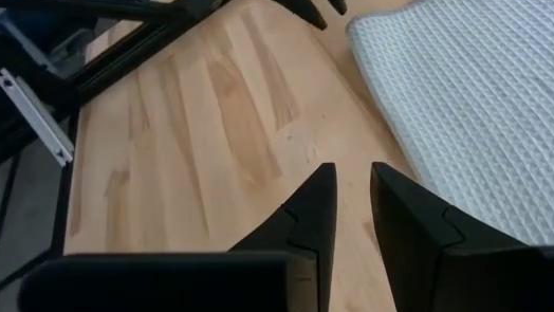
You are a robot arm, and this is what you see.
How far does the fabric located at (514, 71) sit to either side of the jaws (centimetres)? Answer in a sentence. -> The lateral shift required before the jaws line up with the fabric located at (514, 71) is 13.9 centimetres right.
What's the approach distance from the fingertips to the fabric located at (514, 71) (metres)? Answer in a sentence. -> Depth-wise, along the approach, the fabric located at (514, 71) lies in front of the fingers by 0.176 metres.
